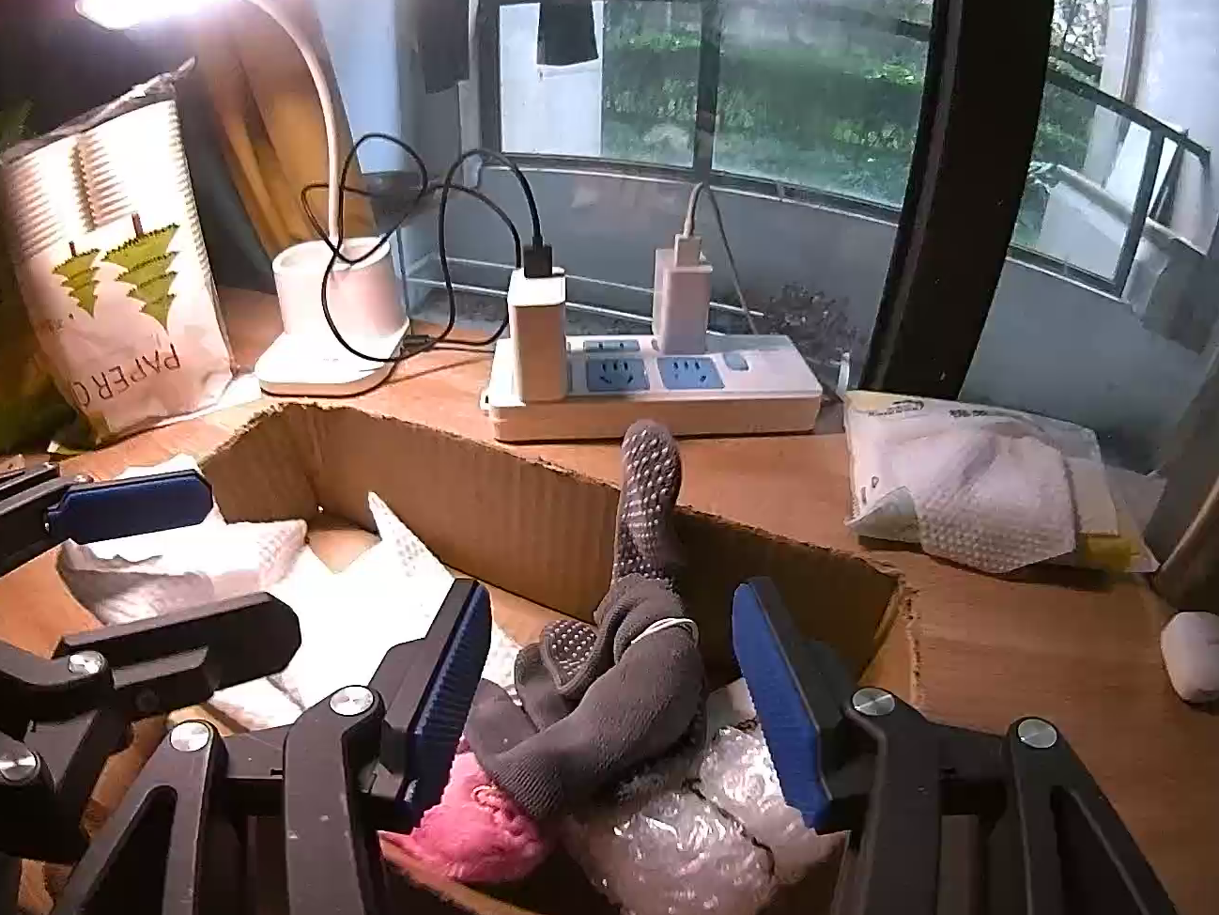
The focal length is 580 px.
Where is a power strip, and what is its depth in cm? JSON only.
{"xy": [752, 385], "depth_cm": 31.9}
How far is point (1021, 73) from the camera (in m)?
0.240
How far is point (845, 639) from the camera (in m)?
0.176
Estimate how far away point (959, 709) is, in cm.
18.4
